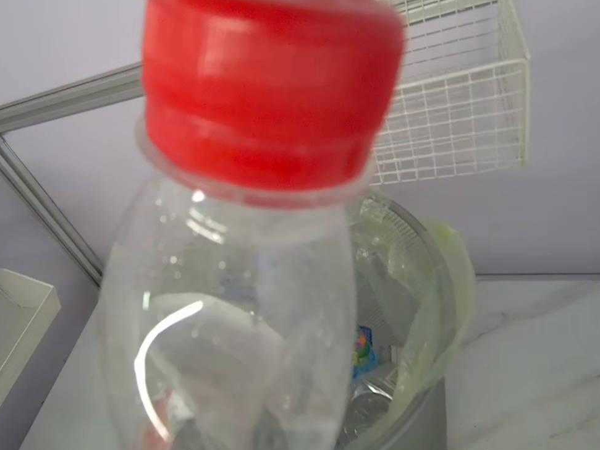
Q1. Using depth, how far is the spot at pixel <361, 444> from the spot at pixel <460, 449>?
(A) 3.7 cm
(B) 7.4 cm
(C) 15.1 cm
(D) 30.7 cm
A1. (D)

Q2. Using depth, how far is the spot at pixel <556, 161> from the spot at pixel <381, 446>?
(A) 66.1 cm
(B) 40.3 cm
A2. (B)

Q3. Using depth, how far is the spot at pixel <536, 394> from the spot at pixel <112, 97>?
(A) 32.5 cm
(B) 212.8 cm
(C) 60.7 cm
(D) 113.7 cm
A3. (C)

